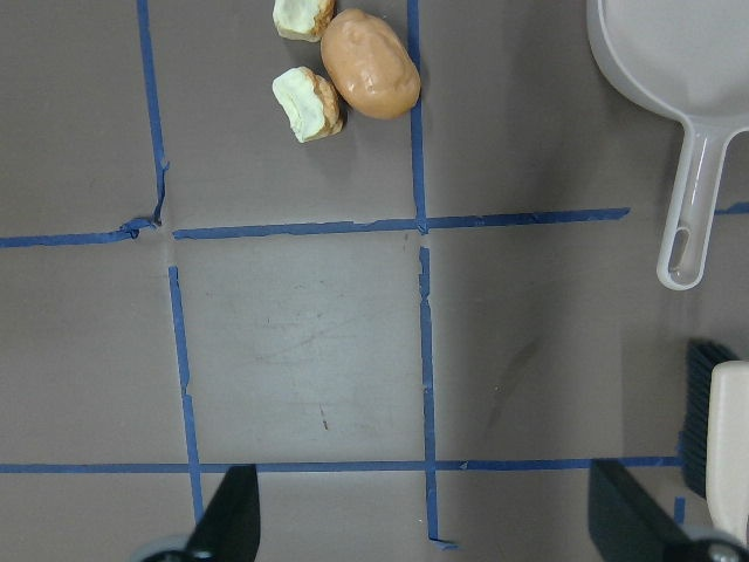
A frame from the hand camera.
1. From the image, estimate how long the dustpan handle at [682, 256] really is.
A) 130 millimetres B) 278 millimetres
A)
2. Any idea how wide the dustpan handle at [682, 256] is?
32 millimetres
